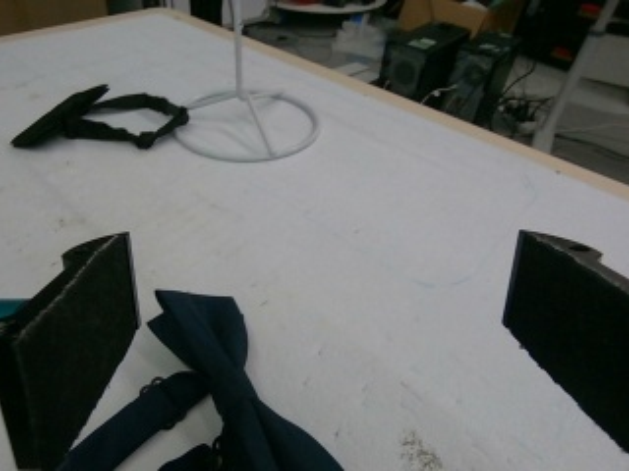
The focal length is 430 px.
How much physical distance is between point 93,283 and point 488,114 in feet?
6.378

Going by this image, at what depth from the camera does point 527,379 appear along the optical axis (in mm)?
226

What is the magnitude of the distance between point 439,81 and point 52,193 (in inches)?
63.07

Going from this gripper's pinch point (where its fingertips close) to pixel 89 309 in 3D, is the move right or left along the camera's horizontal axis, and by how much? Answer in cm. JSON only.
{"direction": "left", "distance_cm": 3.9}

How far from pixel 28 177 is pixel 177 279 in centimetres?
16.5

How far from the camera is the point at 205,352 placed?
19.2cm

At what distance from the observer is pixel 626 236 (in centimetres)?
32.4

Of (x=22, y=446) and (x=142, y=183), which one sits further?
(x=142, y=183)

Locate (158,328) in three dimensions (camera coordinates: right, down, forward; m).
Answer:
(-0.078, 0.046, 0.206)

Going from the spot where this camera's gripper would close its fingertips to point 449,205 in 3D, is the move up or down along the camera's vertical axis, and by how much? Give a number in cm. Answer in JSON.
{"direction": "up", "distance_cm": 2.9}

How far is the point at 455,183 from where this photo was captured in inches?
13.99

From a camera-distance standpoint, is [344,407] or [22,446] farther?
[344,407]

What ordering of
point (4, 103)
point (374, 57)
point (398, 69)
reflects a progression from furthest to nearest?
point (374, 57), point (398, 69), point (4, 103)

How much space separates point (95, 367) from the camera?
0.075m

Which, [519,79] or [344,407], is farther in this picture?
[519,79]

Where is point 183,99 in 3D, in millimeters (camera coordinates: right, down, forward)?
(-134, -140, 426)

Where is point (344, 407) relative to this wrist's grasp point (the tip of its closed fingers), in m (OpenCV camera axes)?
(0.016, 0.075, 0.090)

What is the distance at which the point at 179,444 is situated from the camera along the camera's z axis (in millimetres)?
181

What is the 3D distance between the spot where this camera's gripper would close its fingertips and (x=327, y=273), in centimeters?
15.5

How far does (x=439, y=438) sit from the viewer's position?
0.650 ft

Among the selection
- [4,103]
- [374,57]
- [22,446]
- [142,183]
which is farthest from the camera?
[374,57]

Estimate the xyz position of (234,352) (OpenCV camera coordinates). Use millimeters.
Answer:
(-39, 56, 204)

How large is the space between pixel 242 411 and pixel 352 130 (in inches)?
11.58

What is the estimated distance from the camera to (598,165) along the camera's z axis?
67.33 inches

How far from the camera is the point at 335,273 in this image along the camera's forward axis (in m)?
0.267

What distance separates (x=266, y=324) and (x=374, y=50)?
2591 millimetres

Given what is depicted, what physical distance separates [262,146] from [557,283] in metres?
0.312
